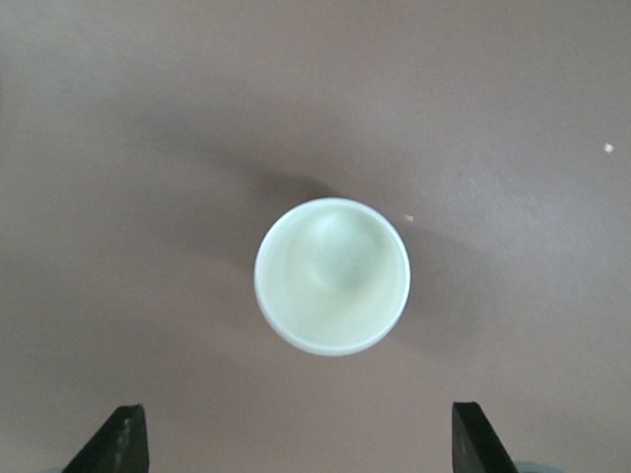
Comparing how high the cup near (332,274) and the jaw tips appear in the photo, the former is higher.
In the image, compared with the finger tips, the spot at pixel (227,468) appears lower.
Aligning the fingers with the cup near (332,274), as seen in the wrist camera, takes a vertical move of 0.7 centimetres up.
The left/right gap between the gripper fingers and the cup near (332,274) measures 1.2 centimetres right.
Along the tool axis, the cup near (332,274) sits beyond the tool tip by 16.9 centimetres.
